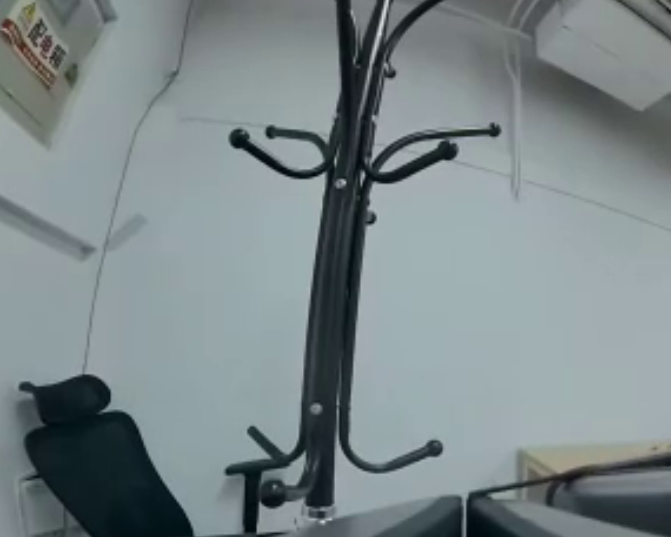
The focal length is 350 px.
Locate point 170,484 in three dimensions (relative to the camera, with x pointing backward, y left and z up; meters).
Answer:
(-1.269, 0.694, -0.794)

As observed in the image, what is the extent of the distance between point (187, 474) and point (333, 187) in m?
1.364

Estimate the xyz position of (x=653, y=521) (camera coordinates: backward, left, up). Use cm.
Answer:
(-5.5, -8.2, -6.9)

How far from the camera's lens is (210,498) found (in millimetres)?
1264

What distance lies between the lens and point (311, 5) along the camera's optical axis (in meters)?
1.820

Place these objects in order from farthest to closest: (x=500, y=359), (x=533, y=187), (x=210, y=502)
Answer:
(x=533, y=187) > (x=500, y=359) > (x=210, y=502)

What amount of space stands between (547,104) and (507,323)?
1.360 m

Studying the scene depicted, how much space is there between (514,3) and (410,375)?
2.279m

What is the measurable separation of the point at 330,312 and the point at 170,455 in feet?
4.289

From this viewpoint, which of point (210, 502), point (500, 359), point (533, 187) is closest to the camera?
point (210, 502)

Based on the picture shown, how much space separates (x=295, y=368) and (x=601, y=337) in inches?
60.84

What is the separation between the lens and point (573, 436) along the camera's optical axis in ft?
4.455

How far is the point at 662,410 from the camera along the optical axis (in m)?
1.395

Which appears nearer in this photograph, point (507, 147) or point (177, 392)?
point (177, 392)

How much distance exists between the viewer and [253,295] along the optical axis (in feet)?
4.807

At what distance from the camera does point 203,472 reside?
50.70 inches

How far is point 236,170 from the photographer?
1.592 metres

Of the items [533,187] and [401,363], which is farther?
[533,187]

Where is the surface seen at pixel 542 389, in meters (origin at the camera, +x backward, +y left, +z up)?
(-1.411, -0.957, -0.570)

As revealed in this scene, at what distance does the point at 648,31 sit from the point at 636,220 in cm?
110.8

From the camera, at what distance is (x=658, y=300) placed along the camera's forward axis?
1558mm

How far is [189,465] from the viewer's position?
129.1 centimetres

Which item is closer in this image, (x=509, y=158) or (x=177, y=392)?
(x=177, y=392)
